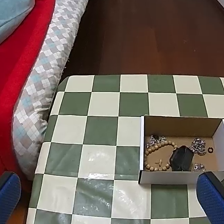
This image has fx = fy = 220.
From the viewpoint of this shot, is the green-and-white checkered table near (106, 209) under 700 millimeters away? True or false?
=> True
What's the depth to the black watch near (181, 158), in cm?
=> Looks like 41.2 centimeters.
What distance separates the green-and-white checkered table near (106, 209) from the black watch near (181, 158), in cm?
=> Close to 18.0 centimeters.
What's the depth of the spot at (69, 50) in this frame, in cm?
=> I'd say 76.9 centimeters.
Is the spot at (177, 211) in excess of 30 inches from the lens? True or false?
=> False
